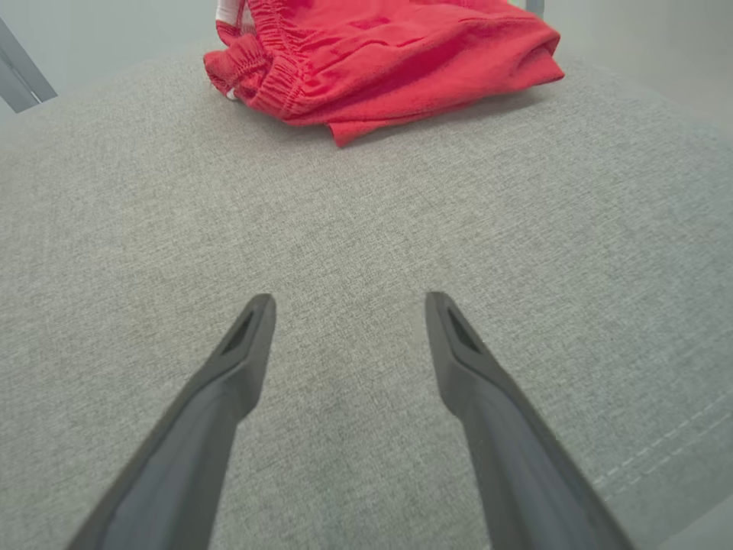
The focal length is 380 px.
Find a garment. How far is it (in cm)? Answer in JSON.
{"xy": [357, 66], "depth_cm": 19.1}
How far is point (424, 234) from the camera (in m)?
0.17
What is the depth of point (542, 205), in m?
0.17
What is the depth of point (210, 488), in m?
0.07
